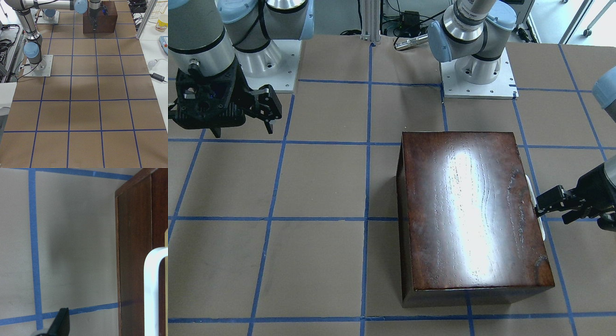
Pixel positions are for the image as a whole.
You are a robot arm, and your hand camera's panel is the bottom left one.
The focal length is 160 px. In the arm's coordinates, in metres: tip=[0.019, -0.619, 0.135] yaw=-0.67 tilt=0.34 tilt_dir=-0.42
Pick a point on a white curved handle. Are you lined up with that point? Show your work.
White curved handle: at (151, 291)
Where the gripper would land: (87, 282)
Gap right in the picture ≈ 0.023 m
Gap up in the picture ≈ 0.023 m (measured in the arm's xy plane; from this camera angle, the point appears below the landing spot)
Picture right, in the arm's axes = (cos(yaw), sin(yaw)) = (cos(-0.67), sin(-0.67)) = (0.784, -0.621)
Picture up, in the arm's axes = (-sin(yaw), cos(yaw)) = (0.621, 0.784)
Move = gap right · picture right + gap up · picture up = 0.023 · (0.784, -0.621) + 0.023 · (0.621, 0.784) = (0.032, 0.004) m
Target = tip + move = (0.019, -0.619) + (0.032, 0.004) = (0.051, -0.615) m
Length of the move = √(0.032² + 0.004²) = 0.032 m
Lined up (within 0.02 m)? 0.032 ≥ 0.02, so no
